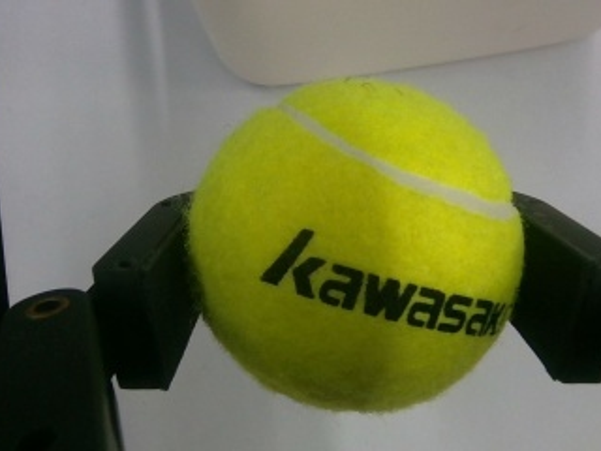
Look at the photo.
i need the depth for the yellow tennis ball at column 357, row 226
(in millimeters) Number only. 65
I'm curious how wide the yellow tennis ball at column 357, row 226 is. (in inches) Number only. 2.5
